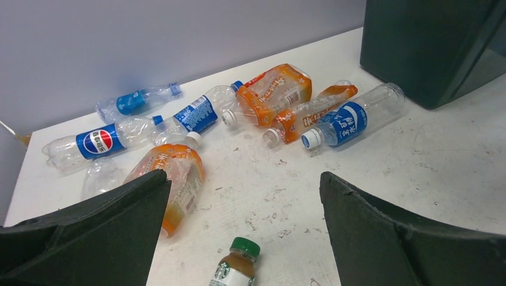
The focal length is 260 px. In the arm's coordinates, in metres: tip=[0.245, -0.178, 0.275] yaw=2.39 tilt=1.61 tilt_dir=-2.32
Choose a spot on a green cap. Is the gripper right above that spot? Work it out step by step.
Green cap: at (243, 244)
Spot straight below the gripper: below the picture
Gap right in the picture: about -0.032 m
Gap up in the picture: about 0.044 m
Picture right, in the arm's axes = (cos(yaw), sin(yaw)) = (cos(2.39), sin(2.39)) = (-0.731, 0.683)
Picture up, in the arm's axes = (-sin(yaw), cos(yaw)) = (-0.683, -0.731)
Move = gap right * picture right + gap up * picture up = -0.032 * (-0.731, 0.683) + 0.044 * (-0.683, -0.731) = (-0.007, -0.054) m
Goal = tip + move = (0.245, -0.178) + (-0.007, -0.054) = (0.238, -0.232) m
Length of the move = sqrt((-0.007)^2 + (-0.054)^2) = 0.054 m
Lined up (within 0.02 m)? 0.054 >= 0.02, so no
